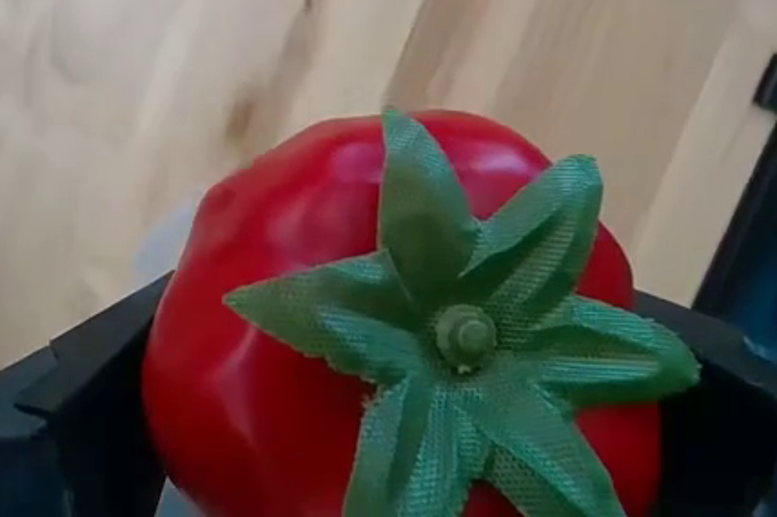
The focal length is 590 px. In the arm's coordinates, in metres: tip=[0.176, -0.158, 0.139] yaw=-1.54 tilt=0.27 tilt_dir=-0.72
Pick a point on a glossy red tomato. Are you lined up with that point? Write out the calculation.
Glossy red tomato: pixel (400, 320)
Where the gripper would land: (367, 298)
Gap right in the picture ≈ -0.009 m, after correcting for the viewing angle (in raw pixels, the point is right of the landing spot)
Gap up in the picture ≈ 0.011 m, after correcting for the viewing angle (in raw pixels, the point is below the landing spot)
Picture right, in the arm's axes = (cos(yaw), sin(yaw)) = (cos(-1.54), sin(-1.54)) = (0.031, -1.000)
Picture up, in the arm's axes = (-sin(yaw), cos(yaw)) = (1.000, 0.031)
Move = gap right * picture right + gap up * picture up = -0.009 * (0.031, -1.000) + 0.011 * (1.000, 0.031) = (0.011, 0.009) m
New position = tip + move = (0.176, -0.158) + (0.011, 0.009) = (0.187, -0.149) m
Distance to move = sqrt(0.011^2 + 0.009^2) = 0.014 m
Lined up (within 0.02 m)? 0.014 < 0.02, so yes
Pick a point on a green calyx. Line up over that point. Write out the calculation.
Green calyx: pixel (463, 334)
Where the gripper would land: (367, 298)
Gap right in the picture ≈ -0.002 m
Gap up in the picture ≈ 0.010 m, after correcting for the viewing angle (in raw pixels, the point is below the landing spot)
Picture right, in the arm's axes = (cos(yaw), sin(yaw)) = (cos(-1.54), sin(-1.54)) = (0.031, -1.000)
Picture up, in the arm's axes = (-sin(yaw), cos(yaw)) = (1.000, 0.031)
Move = gap right * picture right + gap up * picture up = -0.002 * (0.031, -1.000) + 0.010 * (1.000, 0.031) = (0.010, 0.002) m
New position = tip + move = (0.176, -0.158) + (0.010, 0.002) = (0.186, -0.156) m
Distance to move = sqrt(0.010^2 + 0.002^2) = 0.010 m
Already lined up (within 0.02 m)? 0.010 < 0.02, so yes
